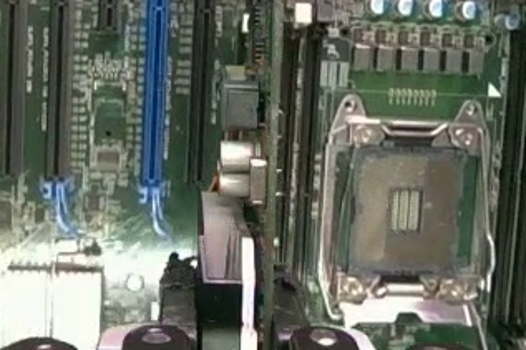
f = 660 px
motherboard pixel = <98, 128>
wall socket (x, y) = Not in this picture
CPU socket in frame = 1
